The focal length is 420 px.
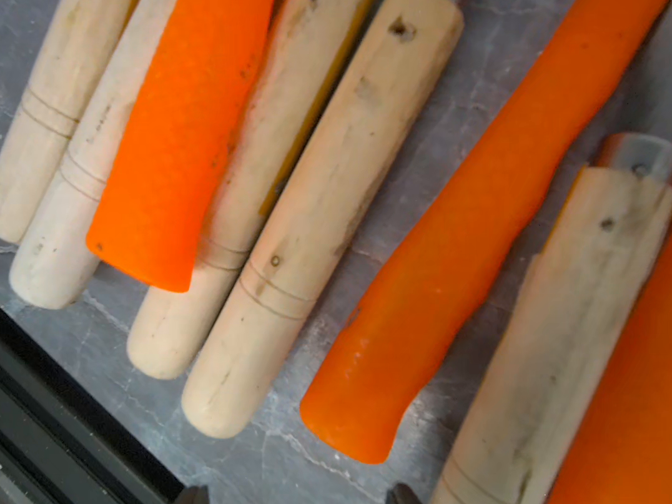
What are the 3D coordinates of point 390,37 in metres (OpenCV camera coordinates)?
(0.012, -0.048, 0.104)

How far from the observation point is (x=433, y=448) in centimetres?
13.9

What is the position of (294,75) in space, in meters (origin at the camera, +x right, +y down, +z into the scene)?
(-0.011, -0.042, 0.110)

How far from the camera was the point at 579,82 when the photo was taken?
0.104 meters

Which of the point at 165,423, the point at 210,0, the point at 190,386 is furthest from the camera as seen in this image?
the point at 165,423

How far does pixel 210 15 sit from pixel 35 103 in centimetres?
7.1

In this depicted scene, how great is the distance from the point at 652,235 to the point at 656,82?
36 mm

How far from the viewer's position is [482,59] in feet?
0.393

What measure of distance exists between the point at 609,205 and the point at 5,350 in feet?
0.752

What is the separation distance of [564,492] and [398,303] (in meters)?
0.059

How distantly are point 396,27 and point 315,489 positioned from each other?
0.141 meters

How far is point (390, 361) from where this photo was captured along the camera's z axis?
11.7cm

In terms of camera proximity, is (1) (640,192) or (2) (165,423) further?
(2) (165,423)

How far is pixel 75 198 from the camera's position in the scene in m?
0.123

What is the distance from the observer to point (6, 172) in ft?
0.429

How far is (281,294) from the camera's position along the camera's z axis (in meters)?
0.114

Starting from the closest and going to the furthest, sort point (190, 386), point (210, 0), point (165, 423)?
point (210, 0) → point (190, 386) → point (165, 423)

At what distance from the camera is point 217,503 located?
0.163 metres

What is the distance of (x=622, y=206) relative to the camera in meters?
0.101

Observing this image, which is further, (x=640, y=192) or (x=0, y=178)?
(x=0, y=178)

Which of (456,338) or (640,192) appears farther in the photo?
(456,338)

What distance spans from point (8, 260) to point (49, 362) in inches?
1.79

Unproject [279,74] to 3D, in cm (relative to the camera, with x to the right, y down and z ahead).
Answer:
(-1.5, -4.3, 11.0)
